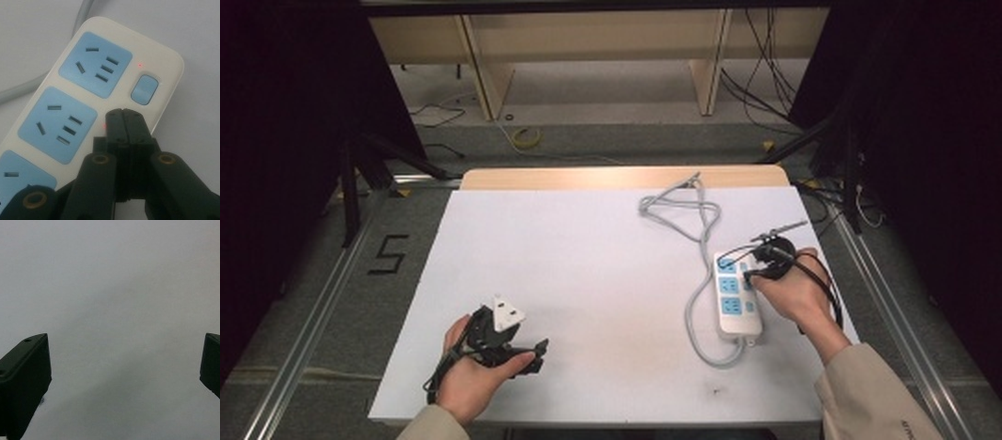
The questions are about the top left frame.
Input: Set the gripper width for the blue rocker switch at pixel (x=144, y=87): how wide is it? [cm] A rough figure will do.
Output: About 1 cm.
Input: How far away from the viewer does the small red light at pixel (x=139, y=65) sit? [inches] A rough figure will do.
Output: About 5 in.
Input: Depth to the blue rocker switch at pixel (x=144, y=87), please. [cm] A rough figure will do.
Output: About 12 cm.
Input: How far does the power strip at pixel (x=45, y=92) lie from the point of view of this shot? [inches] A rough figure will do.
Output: About 5 in.
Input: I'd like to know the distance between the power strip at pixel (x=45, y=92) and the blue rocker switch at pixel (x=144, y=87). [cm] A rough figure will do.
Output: About 6 cm.
